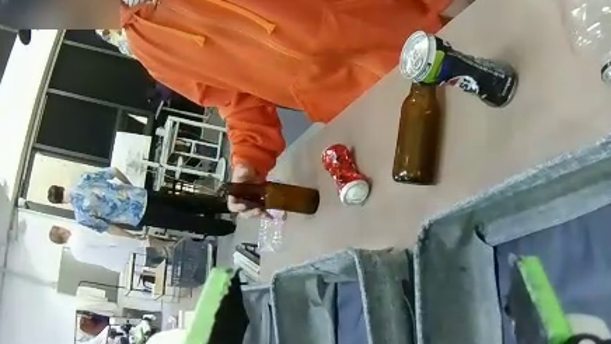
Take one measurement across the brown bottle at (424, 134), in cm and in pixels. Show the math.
Actual size ≈ 5.5 cm
Edge pixels: (399, 131), (439, 136)
Apparent size = sqrt((439 - 399)^2 + (136 - 131)^2) = 40 px
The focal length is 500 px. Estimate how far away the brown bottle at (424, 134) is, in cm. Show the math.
Distance from the camera = focal length * actual size / apparent size = 500 * 5.5 / 40 = 68.8 cm
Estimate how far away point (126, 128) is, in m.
5.92
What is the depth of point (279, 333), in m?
0.78
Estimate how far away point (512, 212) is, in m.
0.50
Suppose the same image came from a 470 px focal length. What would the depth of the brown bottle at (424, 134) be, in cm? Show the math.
Distance from the camera = focal length * actual size / apparent size = 470 * 5.5 / 40 = 64.6 cm
